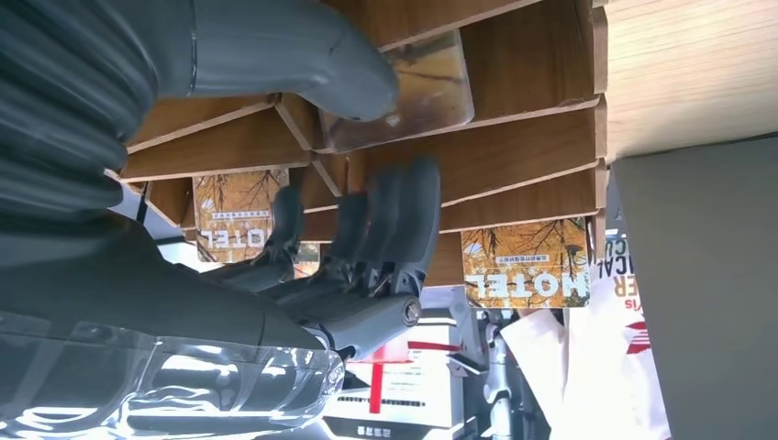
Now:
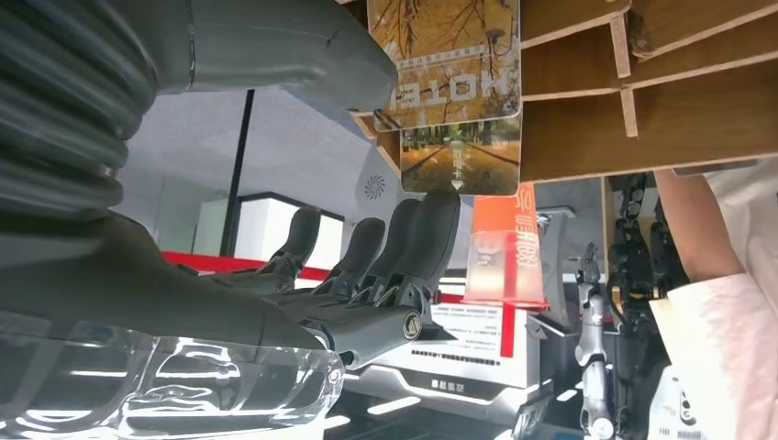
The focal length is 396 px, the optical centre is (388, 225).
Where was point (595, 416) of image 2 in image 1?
out of view
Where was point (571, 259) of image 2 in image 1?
hidden
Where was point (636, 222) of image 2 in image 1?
hidden
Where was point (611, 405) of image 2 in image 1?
[518, 438]
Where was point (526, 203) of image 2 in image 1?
hidden
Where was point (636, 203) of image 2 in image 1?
hidden
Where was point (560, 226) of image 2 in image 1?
hidden
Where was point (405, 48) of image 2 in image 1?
[213, 207]
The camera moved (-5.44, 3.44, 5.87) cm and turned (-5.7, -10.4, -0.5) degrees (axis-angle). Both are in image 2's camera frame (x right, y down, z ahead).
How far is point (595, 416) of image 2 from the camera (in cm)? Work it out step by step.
Same point in image 1: out of view, so can't triangulate
Estimated depth ~ 166.0 cm
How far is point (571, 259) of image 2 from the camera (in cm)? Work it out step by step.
Same point in image 1: hidden, so can't triangulate
Estimated depth ~ 326.5 cm
